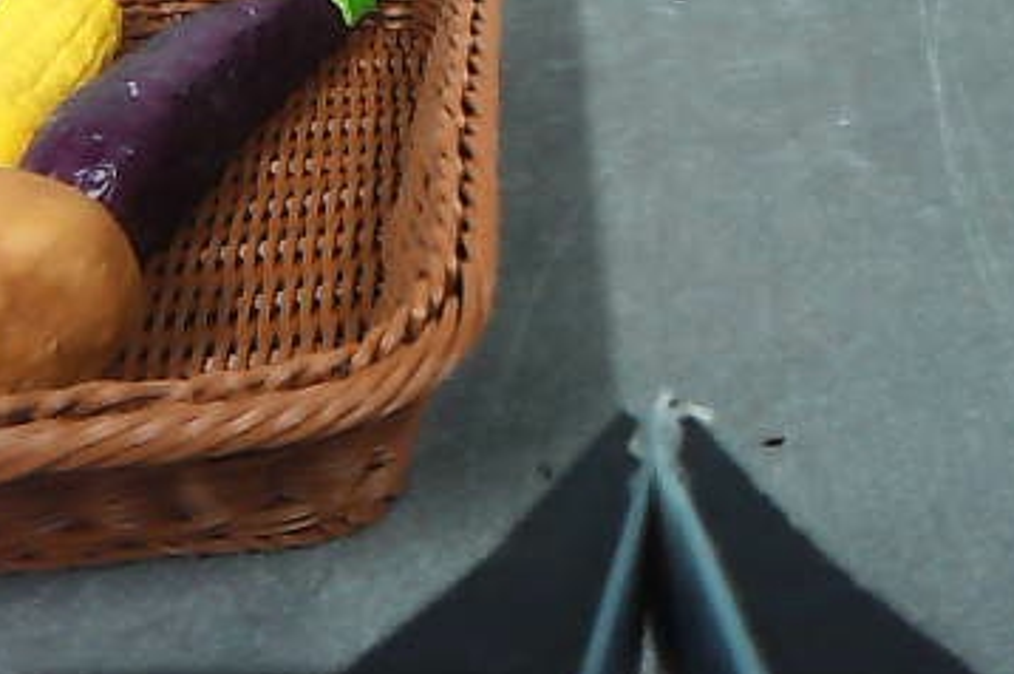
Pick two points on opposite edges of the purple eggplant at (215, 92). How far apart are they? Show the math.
Real size ~ 3.7 cm
Edge pixels: (156, 38), (259, 132)
Size in pixels = sqrt((259 - 156)**2 + (132 - 38)**2) = 139 px
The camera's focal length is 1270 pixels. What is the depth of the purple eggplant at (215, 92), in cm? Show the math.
Distance from the camera = focal length * real size / size in pixels = 1270 * 3.7 / 139 = 33.8 cm
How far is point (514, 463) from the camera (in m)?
0.292
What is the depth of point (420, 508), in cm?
28.2
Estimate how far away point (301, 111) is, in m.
0.406
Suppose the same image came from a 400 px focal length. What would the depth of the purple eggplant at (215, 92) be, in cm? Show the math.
Distance from the camera = focal length * real size / size in pixels = 400 * 3.7 / 139 = 10.6 cm
